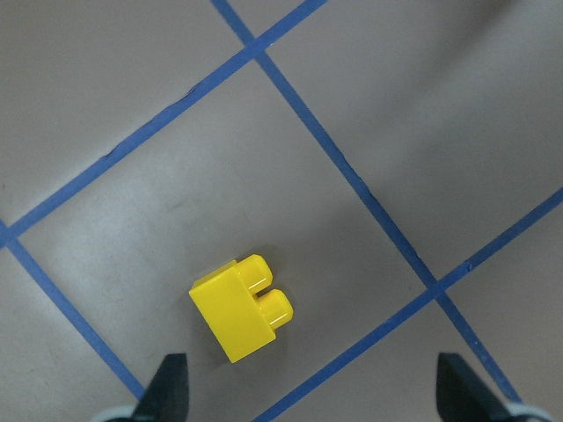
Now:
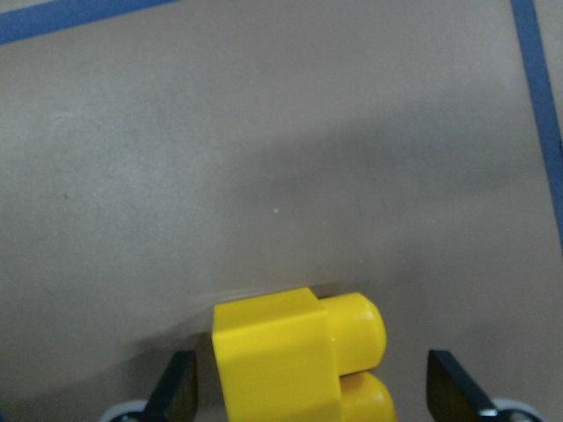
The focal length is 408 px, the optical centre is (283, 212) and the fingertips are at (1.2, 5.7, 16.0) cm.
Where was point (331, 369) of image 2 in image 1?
[244, 291]
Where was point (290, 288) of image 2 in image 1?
[226, 262]
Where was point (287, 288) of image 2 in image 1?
[225, 263]
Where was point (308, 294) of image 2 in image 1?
[234, 262]
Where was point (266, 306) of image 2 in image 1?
[213, 273]
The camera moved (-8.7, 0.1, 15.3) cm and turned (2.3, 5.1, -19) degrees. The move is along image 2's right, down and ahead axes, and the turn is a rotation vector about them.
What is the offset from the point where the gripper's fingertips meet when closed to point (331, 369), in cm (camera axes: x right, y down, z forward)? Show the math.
In image 1: (244, 291)
Lens distortion: small
With the camera's turn undone = (244, 291) rotated by (-2.3, -5.1, 19) degrees = (180, 286)
Disparity in x = 180 - 331 = -151 px
Pixels from centre = 180 - 283 = -103 px
Depth = (focal length · move right - pixels from centre · move ahead) / disparity = (408 · (-8.7) - (-103) · 15.3) / (-151) = (-3549.6 - (-1575.9)) / (-151) = -1973.7 / (-151) = 13.1 cm
Right of the camera = (x - centre x) · depth / focal length = (331 - 283) · 13.1 / 408 = 1.5 cm
Down from the camera = (y - centre y) · depth / focal length = (369 - 212) · 13.1 / 408 = 5.0 cm
Offset = (right, down, depth) - fingertips = (1.5, 5.0, 13.1) - (1.2, 5.7, 16.0) = (0.3, -0.7, -2.9) cm
Between the fingers? maybe
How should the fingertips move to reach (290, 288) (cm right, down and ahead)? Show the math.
In image 1: (226, 262)
Lens distortion: small
With the camera's turn undone = (226, 262) rotated by (-2.3, -5.1, 19) degrees = (172, 252)
Disparity in x = 172 - 290 = -118 px
Pixels from centre = 172 - 283 = -111 px
Depth = (focal length · move right - pixels from centre · move ahead) / disparity = (408 · (-8.7) - (-111) · 15.3) / (-118) = (-3549.6 - (-1698.3)) / (-118) = -1851.3 / (-118) = 15.7 cm
Right of the camera = (x - centre x) · depth / focal length = (290 - 283) · 15.7 / 408 = 0.3 cm
Down from the camera = (y - centre y) · depth / focal length = (288 - 212) · 15.7 / 408 = 2.9 cm
Offset = (right, down, depth) - fingertips = (0.3, 2.9, 15.7) - (1.2, 5.7, 16.0) = (-0.9, -2.8, -0.3) cm
Between the fingers? no
